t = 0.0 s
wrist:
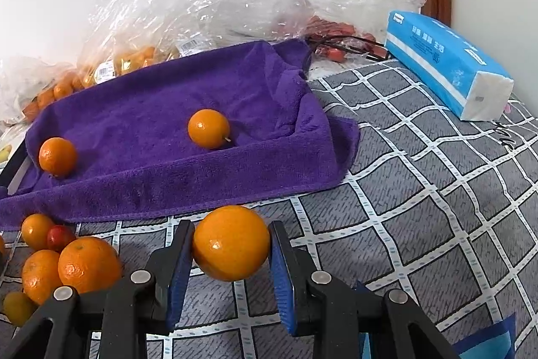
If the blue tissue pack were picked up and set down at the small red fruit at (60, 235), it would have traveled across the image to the left.
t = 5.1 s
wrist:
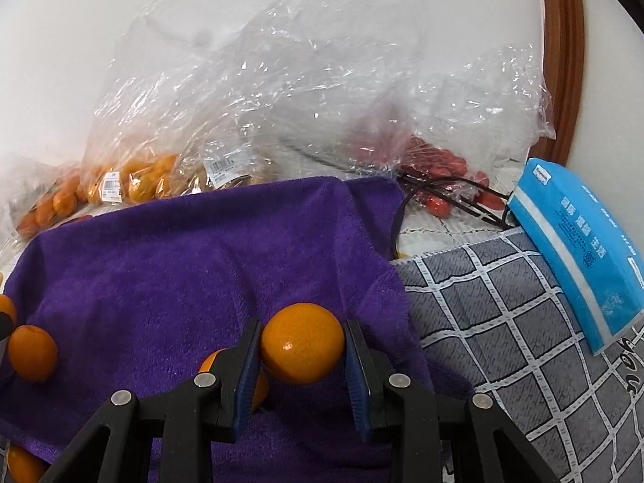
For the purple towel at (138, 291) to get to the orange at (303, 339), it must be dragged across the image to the right.
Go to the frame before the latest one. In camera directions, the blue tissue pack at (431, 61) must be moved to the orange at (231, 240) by 20.2cm to the left, 13.1cm down and 9.3cm back.
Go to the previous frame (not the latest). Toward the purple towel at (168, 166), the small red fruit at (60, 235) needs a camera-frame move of 8.7cm to the right, 5.1cm up and 0.1cm forward.
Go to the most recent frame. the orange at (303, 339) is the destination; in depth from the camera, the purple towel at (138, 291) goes closer
